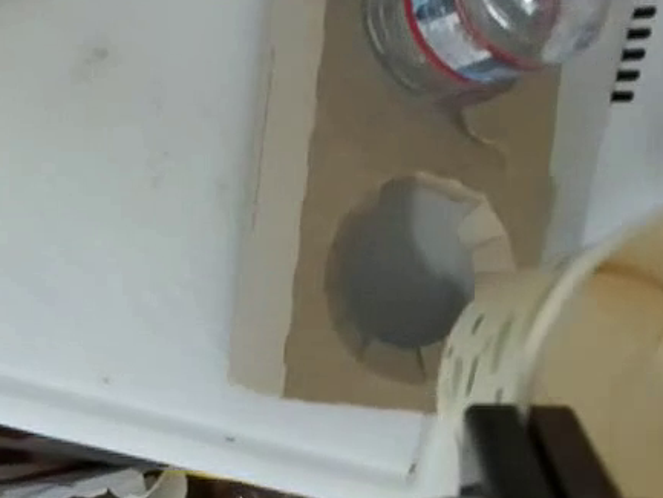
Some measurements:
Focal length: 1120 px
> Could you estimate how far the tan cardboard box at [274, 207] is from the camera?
I'd estimate 454 mm.
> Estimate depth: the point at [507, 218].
Roughly 457 mm from the viewpoint.
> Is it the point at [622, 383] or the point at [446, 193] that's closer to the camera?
That's the point at [622, 383].
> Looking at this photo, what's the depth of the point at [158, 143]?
Estimated at 487 mm.
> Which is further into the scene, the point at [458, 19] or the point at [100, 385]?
Farther: the point at [100, 385]
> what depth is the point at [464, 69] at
418 mm from the camera.
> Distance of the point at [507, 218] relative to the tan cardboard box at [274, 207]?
roughly 94 mm
